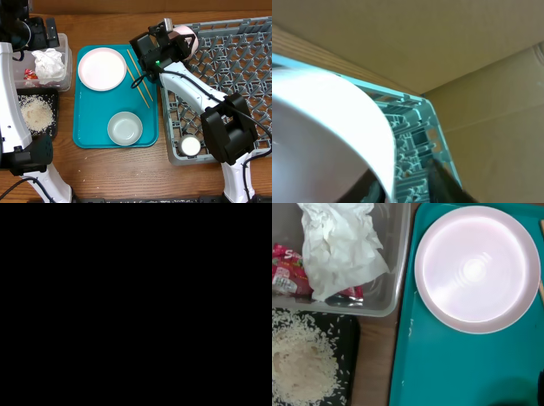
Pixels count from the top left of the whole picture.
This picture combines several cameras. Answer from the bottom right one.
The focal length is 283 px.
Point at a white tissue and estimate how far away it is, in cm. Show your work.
Position in the image: (339, 233)
Edges: (302, 247), (374, 231)
Size in the image = √((374 − 302)² + (247 − 231)²) = 74 px
Actual size ≈ 9.8 cm
Depth = focal length × actual size ÷ size in the image = 283 × 9.8 ÷ 74 = 37.5 cm
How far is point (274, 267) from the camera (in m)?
0.37
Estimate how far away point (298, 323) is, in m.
0.40
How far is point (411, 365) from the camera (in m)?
0.41
